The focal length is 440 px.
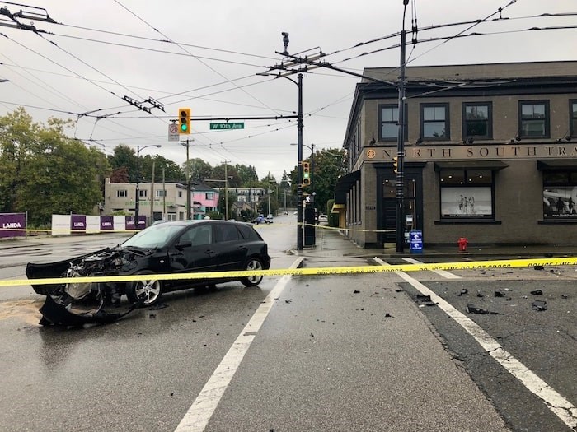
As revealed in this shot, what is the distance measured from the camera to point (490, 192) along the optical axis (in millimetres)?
20547

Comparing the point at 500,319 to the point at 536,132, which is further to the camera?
the point at 536,132

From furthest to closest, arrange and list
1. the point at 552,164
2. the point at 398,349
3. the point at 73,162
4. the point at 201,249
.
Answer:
the point at 73,162 → the point at 552,164 → the point at 201,249 → the point at 398,349

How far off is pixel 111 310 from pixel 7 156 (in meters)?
54.8

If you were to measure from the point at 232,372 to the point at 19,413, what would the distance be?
1880 mm

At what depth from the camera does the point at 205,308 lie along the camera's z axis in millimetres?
7621

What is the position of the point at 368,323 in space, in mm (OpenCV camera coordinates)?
(1175, 1595, 6484)

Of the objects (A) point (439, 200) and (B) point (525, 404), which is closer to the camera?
(B) point (525, 404)

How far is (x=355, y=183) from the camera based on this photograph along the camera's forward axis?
85.6 feet

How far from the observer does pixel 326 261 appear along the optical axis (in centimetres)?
1623

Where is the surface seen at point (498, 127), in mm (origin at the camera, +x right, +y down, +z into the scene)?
(9730, -4091, 20359)

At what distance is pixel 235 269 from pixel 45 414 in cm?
576

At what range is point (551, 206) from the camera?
20406 millimetres

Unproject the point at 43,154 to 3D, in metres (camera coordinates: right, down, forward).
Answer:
(-29.73, -7.50, 53.22)

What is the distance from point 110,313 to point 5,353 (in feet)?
5.50

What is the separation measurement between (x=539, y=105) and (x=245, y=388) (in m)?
21.4

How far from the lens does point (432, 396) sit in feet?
12.9

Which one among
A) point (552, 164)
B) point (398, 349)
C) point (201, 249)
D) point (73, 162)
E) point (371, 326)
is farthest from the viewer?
point (73, 162)

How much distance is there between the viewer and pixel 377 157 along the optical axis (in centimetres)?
2088

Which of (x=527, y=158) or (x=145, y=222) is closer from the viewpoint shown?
(x=527, y=158)

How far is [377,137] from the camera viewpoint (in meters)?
20.9

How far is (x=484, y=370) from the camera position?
456cm

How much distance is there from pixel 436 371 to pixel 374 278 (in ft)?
21.2
